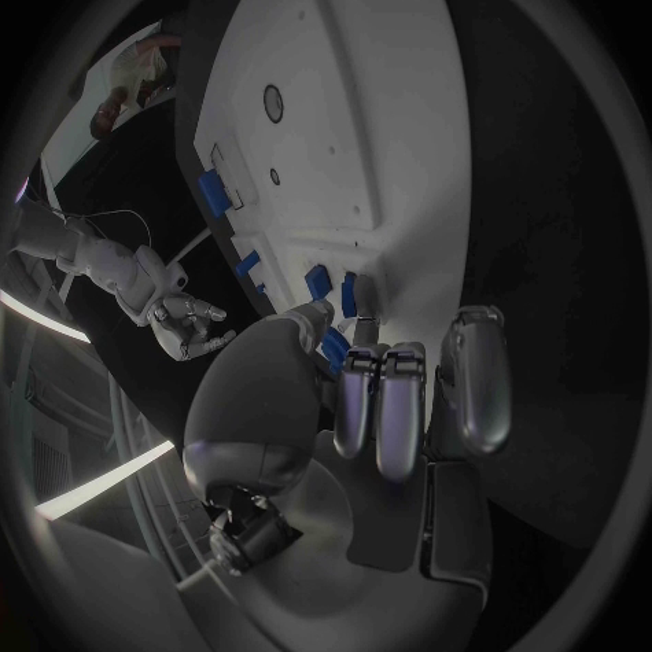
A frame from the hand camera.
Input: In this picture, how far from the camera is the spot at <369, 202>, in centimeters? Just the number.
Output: 10.4
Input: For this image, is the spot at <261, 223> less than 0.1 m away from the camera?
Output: No
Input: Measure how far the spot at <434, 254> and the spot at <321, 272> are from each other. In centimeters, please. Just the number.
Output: 9.9
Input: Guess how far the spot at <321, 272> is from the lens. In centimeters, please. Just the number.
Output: 17.0
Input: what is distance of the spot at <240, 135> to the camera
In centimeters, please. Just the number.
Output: 14.4
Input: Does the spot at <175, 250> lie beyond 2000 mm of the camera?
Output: No
